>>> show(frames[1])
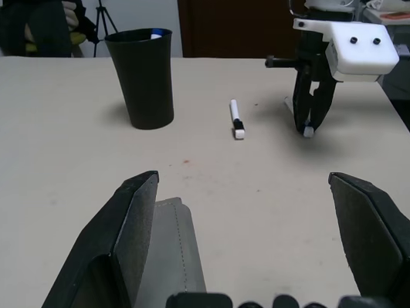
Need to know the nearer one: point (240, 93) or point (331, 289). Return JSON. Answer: {"result": "point (331, 289)"}
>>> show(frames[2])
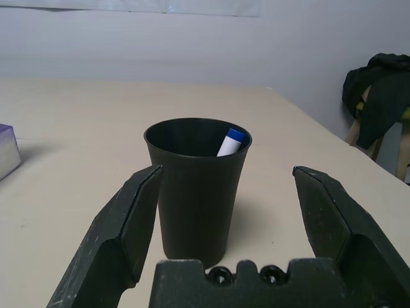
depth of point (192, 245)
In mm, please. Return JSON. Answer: {"result_mm": 205}
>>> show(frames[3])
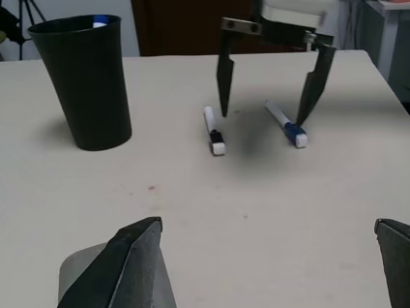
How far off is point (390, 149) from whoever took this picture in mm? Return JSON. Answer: {"result_mm": 341}
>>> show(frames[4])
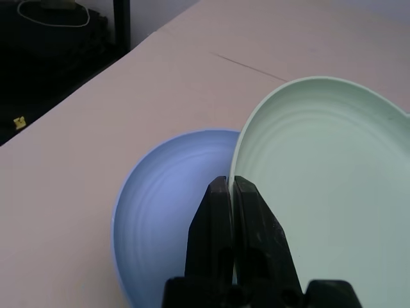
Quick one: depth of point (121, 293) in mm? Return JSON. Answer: {"result_mm": 164}
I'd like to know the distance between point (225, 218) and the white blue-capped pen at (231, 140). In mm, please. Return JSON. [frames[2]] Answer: {"result_mm": 64}
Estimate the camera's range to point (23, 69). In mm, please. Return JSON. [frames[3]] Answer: {"result_mm": 694}
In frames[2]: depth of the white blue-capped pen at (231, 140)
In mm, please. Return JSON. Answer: {"result_mm": 208}
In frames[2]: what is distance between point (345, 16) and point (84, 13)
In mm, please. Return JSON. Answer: {"result_mm": 1266}
